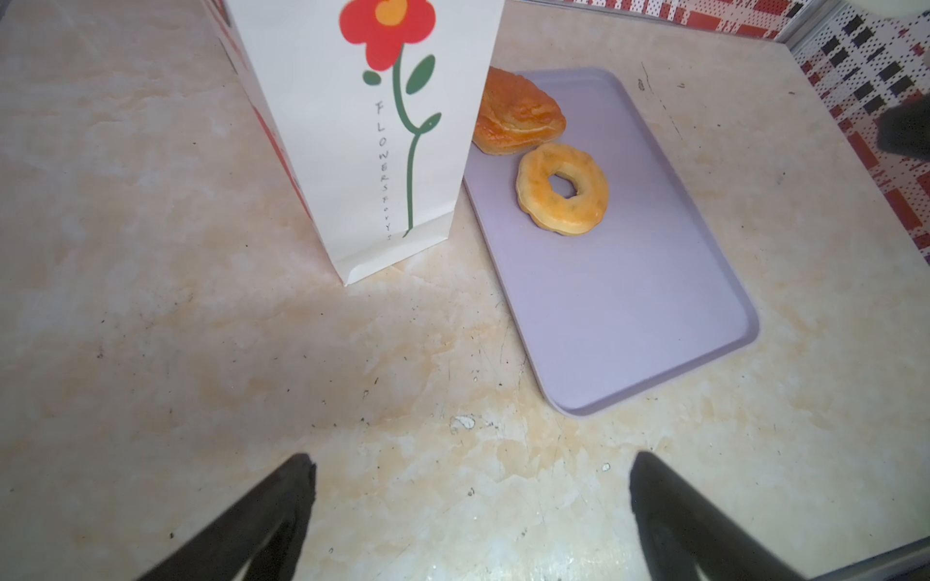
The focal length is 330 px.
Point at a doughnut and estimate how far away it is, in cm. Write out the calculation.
Position in the image: (569, 216)
Edge pixels: (518, 175), (608, 202)
Size in pixels = √((608 - 518)² + (202 - 175)²) = 94 px
Physical size ≈ 9.9 cm
Distance = focal length · physical size / size in pixels = 330 · 9.9 / 94 = 34.8 cm
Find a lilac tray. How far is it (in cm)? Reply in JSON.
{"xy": [631, 305], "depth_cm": 33.6}
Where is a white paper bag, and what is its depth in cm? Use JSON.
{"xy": [363, 75], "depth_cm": 13.8}
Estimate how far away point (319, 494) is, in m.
0.23
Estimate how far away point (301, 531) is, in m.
0.10
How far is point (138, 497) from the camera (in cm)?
21.2
